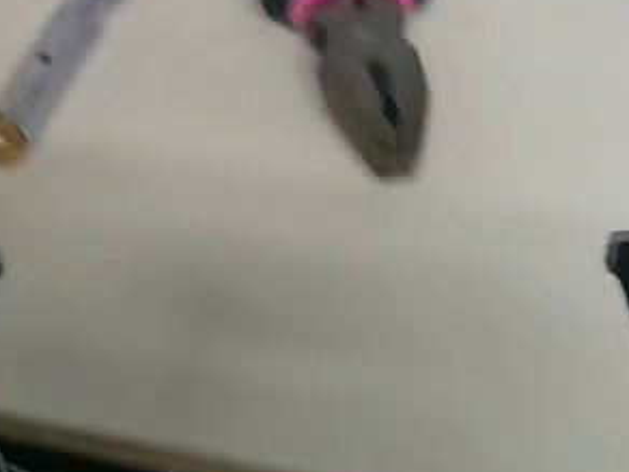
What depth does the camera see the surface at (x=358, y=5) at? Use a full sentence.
The camera's distance to the surface at (x=358, y=5) comes out to 24.5 centimetres.
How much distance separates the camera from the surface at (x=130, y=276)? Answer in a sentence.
The distance from the camera to the surface at (x=130, y=276) is 18.9 centimetres.
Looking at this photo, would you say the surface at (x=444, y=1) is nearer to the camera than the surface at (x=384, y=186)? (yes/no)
no
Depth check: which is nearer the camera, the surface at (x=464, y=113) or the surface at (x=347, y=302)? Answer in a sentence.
Out of the surface at (x=464, y=113) and the surface at (x=347, y=302), closest to the camera is the surface at (x=347, y=302).
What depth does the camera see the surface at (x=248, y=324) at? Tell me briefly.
The surface at (x=248, y=324) sits 18.7 centimetres from the camera.
